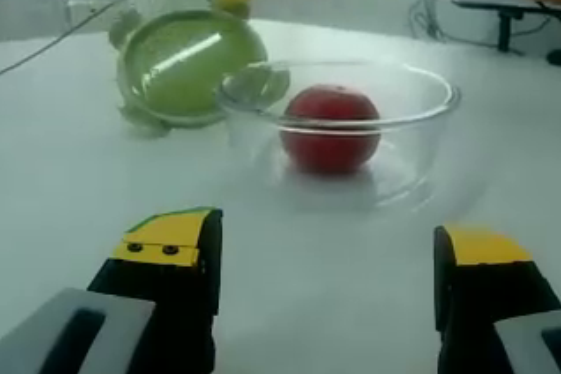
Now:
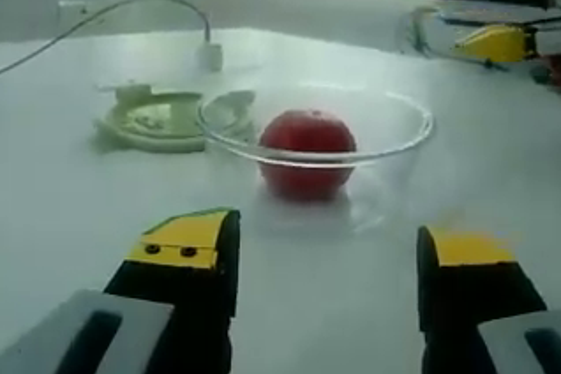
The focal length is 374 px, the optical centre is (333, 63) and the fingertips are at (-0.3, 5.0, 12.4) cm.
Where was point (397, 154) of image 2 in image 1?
[423, 121]
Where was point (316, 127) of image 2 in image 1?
[339, 100]
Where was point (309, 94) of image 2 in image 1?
[329, 71]
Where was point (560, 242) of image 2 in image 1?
out of view
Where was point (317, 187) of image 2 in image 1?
[340, 158]
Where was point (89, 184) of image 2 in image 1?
[101, 171]
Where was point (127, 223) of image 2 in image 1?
[142, 206]
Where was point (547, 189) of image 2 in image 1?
out of view
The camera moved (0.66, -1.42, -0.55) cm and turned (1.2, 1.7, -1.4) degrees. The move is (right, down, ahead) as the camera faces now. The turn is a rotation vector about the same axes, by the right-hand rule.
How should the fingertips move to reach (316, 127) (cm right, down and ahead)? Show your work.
Match in image 1: (339, 100)
Lens distortion: too large to triangulate
Estimated depth: about 25.8 cm
Right of the camera = (x - centre x) * depth / focal length = (316 - 333) * 25.8 / 374 = -1.2 cm
Down from the camera = (y - centre y) * depth / focal length = (127 - 63) * 25.8 / 374 = 4.4 cm
From the fingertips = (right, down, depth) - fingertips = (-1.2, 4.4, 25.8) - (-0.3, 5.0, 12.4) = (-0.9, -0.6, 13.4) cm
Between the fingers? no
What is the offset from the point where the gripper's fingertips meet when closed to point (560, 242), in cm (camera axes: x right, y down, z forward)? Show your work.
Match in image 1: out of view, so can't triangulate
Estimated depth: about 19.9 cm
Right of the camera: about 15.5 cm
Down from the camera: about 12.3 cm
From the fingertips = (right, down, depth) - fingertips = (15.5, 12.3, 19.9) - (-0.3, 5.0, 12.4) = (15.8, 7.3, 7.5) cm
Between the fingers? no
